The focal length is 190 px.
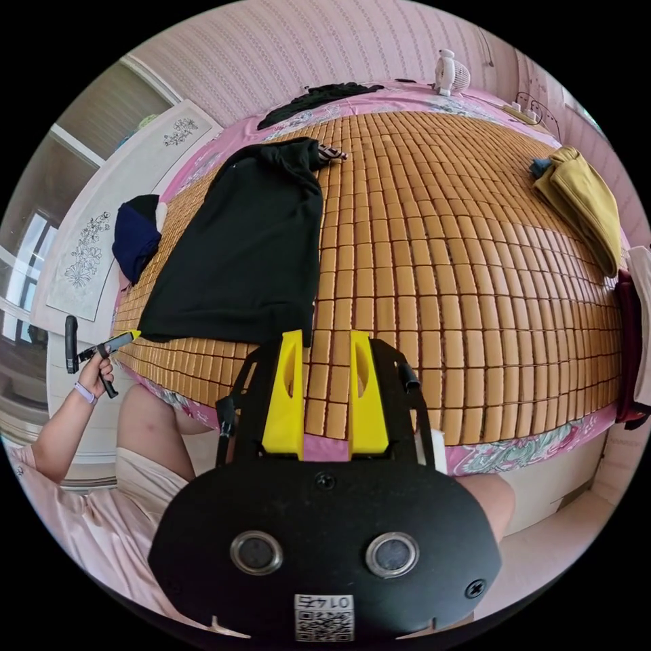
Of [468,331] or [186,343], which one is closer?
[468,331]

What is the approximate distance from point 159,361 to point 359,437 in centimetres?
47.1

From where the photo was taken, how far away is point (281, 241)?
0.911 feet

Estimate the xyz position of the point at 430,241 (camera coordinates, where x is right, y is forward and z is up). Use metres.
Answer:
(0.135, 0.207, 0.116)

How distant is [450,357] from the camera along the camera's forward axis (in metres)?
0.172

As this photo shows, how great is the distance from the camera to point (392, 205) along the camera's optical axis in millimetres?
239

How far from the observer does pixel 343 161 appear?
0.304 m

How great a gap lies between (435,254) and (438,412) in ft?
0.597

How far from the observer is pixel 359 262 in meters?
0.233

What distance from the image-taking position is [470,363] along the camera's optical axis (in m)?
0.162

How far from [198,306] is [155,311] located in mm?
157

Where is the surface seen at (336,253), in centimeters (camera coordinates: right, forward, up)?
(1.4, 24.9, 10.7)

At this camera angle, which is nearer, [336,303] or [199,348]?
[336,303]

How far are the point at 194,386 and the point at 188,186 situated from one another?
3.236 ft

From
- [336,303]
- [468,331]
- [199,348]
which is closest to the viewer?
[468,331]

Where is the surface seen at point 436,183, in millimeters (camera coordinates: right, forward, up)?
(181, 224, 243)

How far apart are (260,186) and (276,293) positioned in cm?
27.2

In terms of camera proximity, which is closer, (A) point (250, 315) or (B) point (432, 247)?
(B) point (432, 247)

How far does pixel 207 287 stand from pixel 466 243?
414mm

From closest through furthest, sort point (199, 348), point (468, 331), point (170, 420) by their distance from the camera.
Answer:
point (468, 331), point (199, 348), point (170, 420)

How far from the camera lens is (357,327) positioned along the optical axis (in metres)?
0.213

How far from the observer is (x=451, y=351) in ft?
0.566

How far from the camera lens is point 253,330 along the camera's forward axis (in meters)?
0.254
